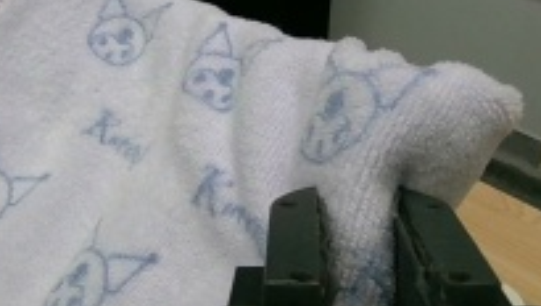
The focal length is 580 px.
distance from camera to the spot at (48, 61) (m):
0.17
the towel at (14, 228) or the spot at (286, 17) nearer camera:
towel at (14, 228)
the spot at (399, 214) z distance from camera (m):
0.09
the spot at (463, 27) rearward offset from the spot at (471, 93) (m):
1.33
the spot at (415, 257) z distance from camera (m):
0.08
camera-to-spot at (96, 117) distance (m):
0.16
